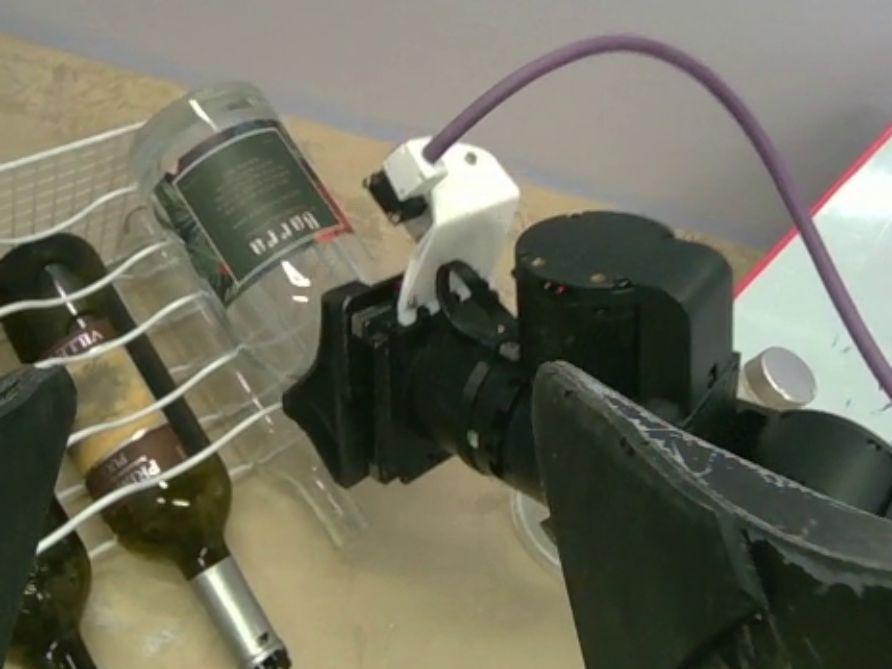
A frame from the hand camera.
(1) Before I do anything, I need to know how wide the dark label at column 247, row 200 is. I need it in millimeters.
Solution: 78 mm
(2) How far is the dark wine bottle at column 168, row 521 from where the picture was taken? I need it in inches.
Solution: 18.0 in
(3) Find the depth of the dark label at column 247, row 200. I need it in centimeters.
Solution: 43.4 cm
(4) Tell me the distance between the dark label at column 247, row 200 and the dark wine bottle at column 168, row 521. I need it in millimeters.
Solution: 184 mm
